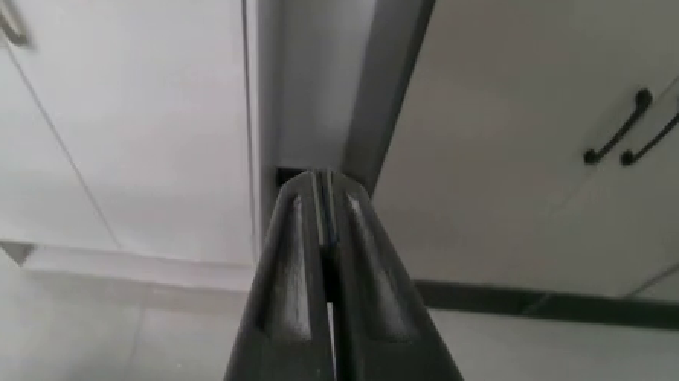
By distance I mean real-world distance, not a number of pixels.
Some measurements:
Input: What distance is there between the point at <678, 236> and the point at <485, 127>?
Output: ~52 centimetres
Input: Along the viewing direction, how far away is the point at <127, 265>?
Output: ~110 centimetres
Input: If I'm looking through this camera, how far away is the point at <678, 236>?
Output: ~95 centimetres
